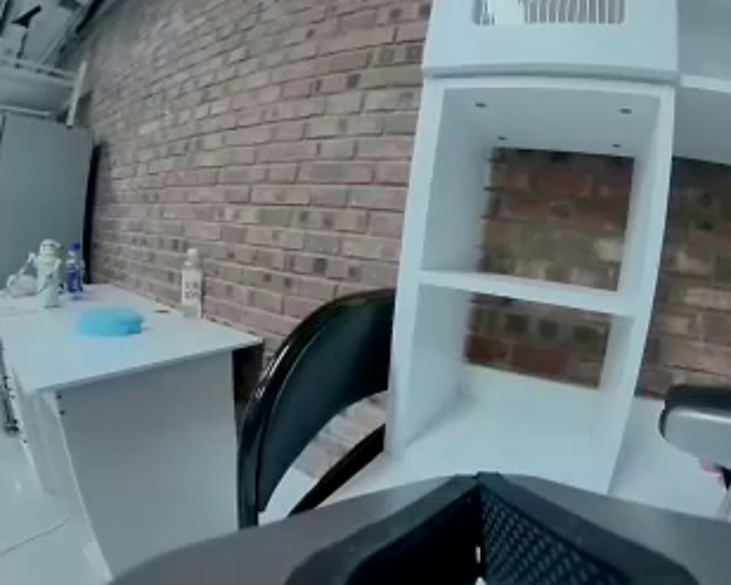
distance from camera to the spot at (687,346)	0.466 metres
the spot at (195,171) vs the spot at (438,36) farther	the spot at (195,171)
the spot at (457,200) distance to camera	0.484 metres
less depth (the spot at (436,441) vs the spot at (173,294))	the spot at (436,441)
lens-to-spot at (162,247) distance	1.336 metres
point-to-point distance the spot at (162,247)–the spot at (436,441)	1.270 metres
